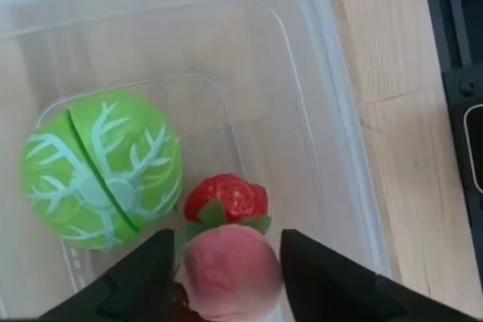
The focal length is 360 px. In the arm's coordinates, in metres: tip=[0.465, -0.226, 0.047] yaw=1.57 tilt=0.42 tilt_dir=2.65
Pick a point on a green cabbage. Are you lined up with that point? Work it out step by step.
Green cabbage: pixel (103, 168)
Where the gripper would land: (231, 248)
Gap right in the picture ≈ -0.038 m
Gap up in the picture ≈ 0.024 m
Picture right, in the arm's axes = (cos(yaw), sin(yaw)) = (cos(1.57), sin(1.57)) = (0.001, 1.000)
Picture up, in the arm's axes = (-sin(yaw), cos(yaw)) = (-1.000, 0.001)
Move = gap right × picture right + gap up × picture up = -0.038 × (0.001, 1.000) + 0.024 × (-1.000, 0.001) = (-0.024, -0.038) m
Target = tip + move = (0.465, -0.226) + (-0.024, -0.038) = (0.441, -0.264) m
Distance to move = √((-0.024)² + (-0.038)²) = 0.045 m
Lined up (within 0.02 m)? 0.045 ≥ 0.02, so no
